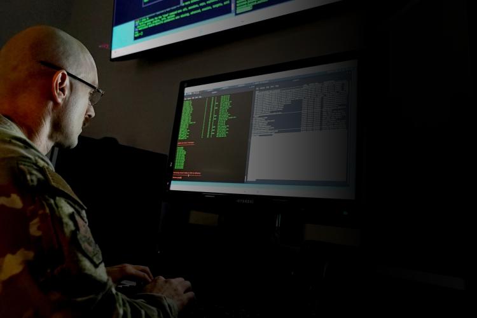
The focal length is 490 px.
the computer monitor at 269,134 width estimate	41 centimeters
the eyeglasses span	15 centimeters
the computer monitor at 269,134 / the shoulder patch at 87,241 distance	49 centimeters
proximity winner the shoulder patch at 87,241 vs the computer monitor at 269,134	the shoulder patch
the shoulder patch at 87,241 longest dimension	8 centimeters
